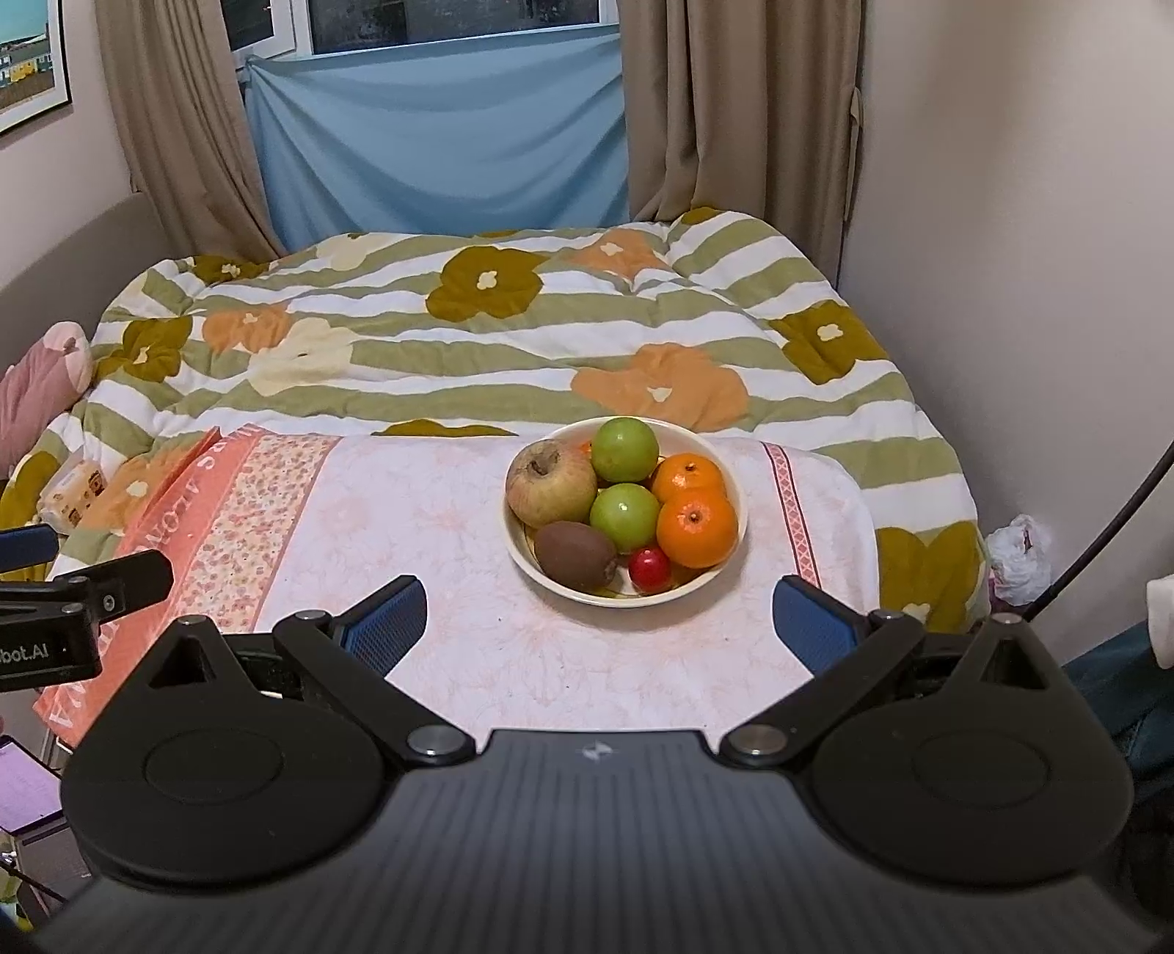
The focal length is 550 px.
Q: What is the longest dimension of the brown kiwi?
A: 7.1 centimeters
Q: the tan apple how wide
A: 7.4 centimeters
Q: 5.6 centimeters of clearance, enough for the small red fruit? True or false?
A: true
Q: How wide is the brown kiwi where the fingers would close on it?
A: 4.9 centimeters
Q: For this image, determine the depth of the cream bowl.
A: 46.5 centimeters
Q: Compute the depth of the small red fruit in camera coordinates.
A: 39.8 centimeters
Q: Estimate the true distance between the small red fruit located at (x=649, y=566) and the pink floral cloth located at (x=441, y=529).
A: 19.0 centimeters
